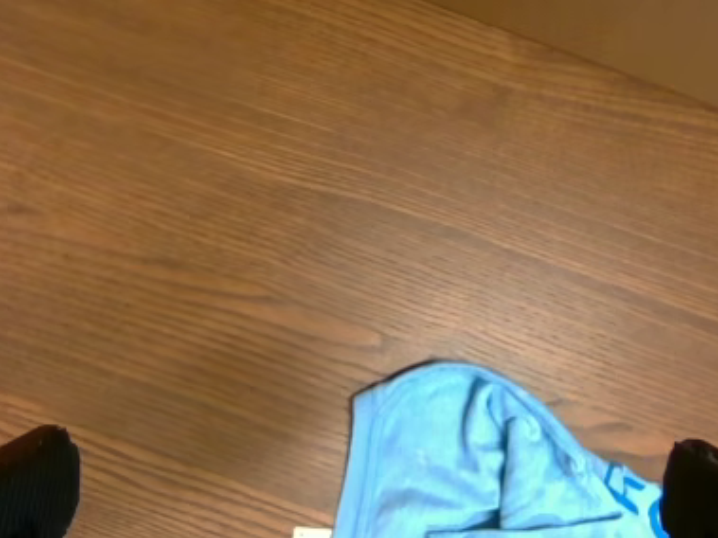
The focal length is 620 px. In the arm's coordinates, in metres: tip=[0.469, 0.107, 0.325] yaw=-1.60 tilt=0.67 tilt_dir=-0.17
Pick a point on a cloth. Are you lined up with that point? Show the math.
Cloth: pixel (482, 501)
Where the gripper would land if lowered vertically: (317, 393)
Gap right in the image ≈ 0.111 m
Gap up in the image ≈ -0.070 m
Image right, in the arm's axes = (cos(yaw), sin(yaw)) = (cos(-1.60), sin(-1.60)) = (-0.029, -1.000)
Image up, in the arm's axes = (-sin(yaw), cos(yaw)) = (1.000, -0.029)
Move = gap right × image right + gap up × image up = 0.111 × (-0.029, -1.000) + (-0.070) × (1.000, -0.029) = (-0.073, -0.109) m
Goal = tip + move = (0.469, 0.107) + (-0.073, -0.109) = (0.396, -0.002) m
Distance to move = √((-0.073)² + (-0.109)²) = 0.131 m
Lined up (within 0.02 m)? 0.131 ≥ 0.02, so no
